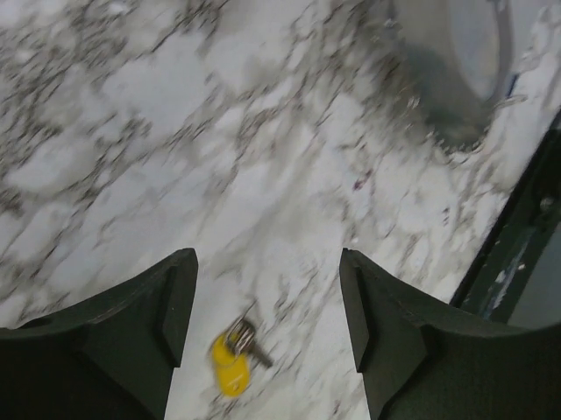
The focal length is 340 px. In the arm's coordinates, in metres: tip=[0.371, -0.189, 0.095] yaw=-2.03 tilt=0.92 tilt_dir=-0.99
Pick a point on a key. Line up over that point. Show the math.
Key: pixel (240, 336)
Spot straight below the gripper: (204, 233)
Gap right in the image ≈ 0.025 m
Gap up in the image ≈ -0.076 m
Image right, in the arm's axes = (cos(yaw), sin(yaw)) = (cos(-2.03), sin(-2.03)) = (-0.443, -0.896)
Image up, in the arm's axes = (-sin(yaw), cos(yaw)) = (0.896, -0.443)
Move = gap right × image right + gap up × image up = 0.025 × (-0.443, -0.896) + (-0.076) × (0.896, -0.443) = (-0.079, 0.011) m
New position = tip + move = (0.371, -0.189) + (-0.079, 0.011) = (0.292, -0.178) m
Distance to move = √((-0.079)² + 0.011²) = 0.080 m
Already lined up (within 0.02 m)? 0.080 ≥ 0.02, so no
